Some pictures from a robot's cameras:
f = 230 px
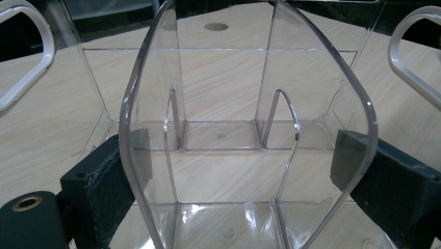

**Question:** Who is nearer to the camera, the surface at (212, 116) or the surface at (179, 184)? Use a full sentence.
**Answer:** Comparing the surface at (212, 116) with the surface at (179, 184), the nearer to the camera is the surface at (179, 184).

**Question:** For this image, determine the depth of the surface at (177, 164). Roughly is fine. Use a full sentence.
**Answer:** The camera sees the surface at (177, 164) at a depth of 21cm.

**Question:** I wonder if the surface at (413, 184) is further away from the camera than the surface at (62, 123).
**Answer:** No

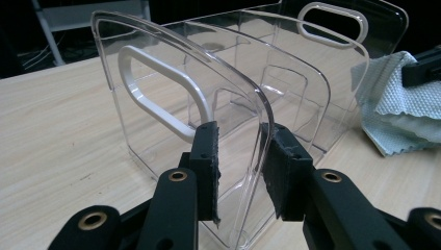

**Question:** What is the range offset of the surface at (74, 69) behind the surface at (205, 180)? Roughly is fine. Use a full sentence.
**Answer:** Taking the surface at (205, 180) as the reference, the surface at (74, 69) is farther away by 30cm.

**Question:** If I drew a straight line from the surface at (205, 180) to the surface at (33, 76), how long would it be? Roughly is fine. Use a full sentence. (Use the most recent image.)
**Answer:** The estimated distance from the surface at (33, 76) to the surface at (205, 180) is 41cm.

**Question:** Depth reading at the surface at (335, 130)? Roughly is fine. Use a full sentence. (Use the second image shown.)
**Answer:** As far as I can tell, the surface at (335, 130) is 29cm from the camera.

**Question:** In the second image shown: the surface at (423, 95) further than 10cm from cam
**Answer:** Yes

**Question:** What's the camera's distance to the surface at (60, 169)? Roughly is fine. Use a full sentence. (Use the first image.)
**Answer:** The surface at (60, 169) is at a depth of 20cm.

